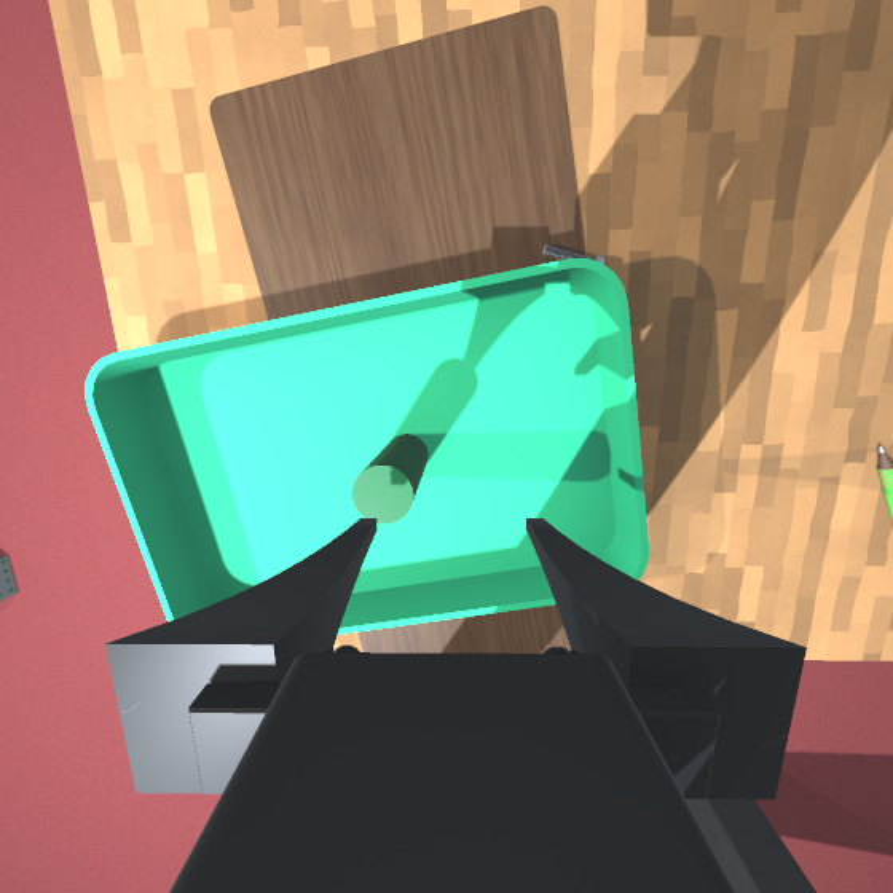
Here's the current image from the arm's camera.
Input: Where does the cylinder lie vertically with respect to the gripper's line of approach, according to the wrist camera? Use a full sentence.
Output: In the eye-in-hand camera, the up/down gap between the gripper's aim and the cylinder is 1.3 centimetres up.
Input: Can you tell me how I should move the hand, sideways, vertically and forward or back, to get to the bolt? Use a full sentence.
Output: For the tool tip to get to the bolt, move it 6.6 centimetres right, 13.1 centimetres up and 9.5 centimetres forward.
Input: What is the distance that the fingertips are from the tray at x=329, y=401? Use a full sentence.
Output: The separation between the fingertips and the tray measures 13.9 centimetres.
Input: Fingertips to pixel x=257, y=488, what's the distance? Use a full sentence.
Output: The distance separating pixel x=257, y=488 from the fingertips is 17.4 centimetres.
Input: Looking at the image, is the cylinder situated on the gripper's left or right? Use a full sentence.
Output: In this image, the cylinder sits on the gripper's left.
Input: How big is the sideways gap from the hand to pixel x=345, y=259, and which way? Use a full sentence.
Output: The left/right displacement of pixel x=345, y=259 relative to the tool tip is 6.7 centimetres left.
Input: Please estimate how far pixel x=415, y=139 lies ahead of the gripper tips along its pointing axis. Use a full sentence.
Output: Along the tool axis, pixel x=415, y=139 sits beyond the tool tip by 10.3 centimetres.
